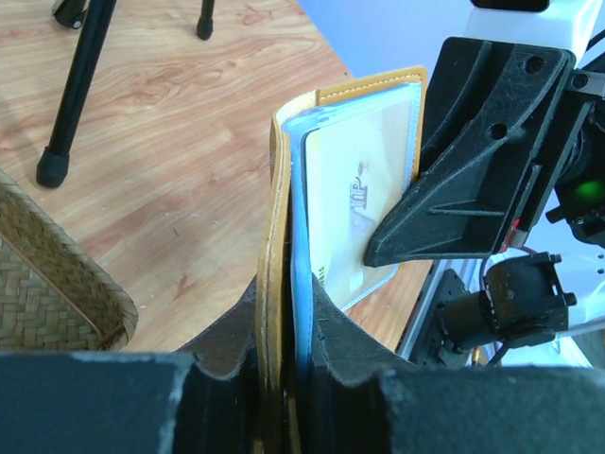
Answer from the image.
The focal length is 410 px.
Q: How far back from the lens is pixel <32, 130>?
A: 29.1 cm.
Q: Determine whether pixel <24, 248> is located at a distance greater than 14 cm from the camera. (yes/no)
A: Yes.
Q: Please tell me the depth of pixel <334, 118> as seen from the camera.
A: 13.1 cm.
Q: Would pixel <306, 330> be farther from the viewpoint than pixel <560, 59>? (yes/no)
A: No.
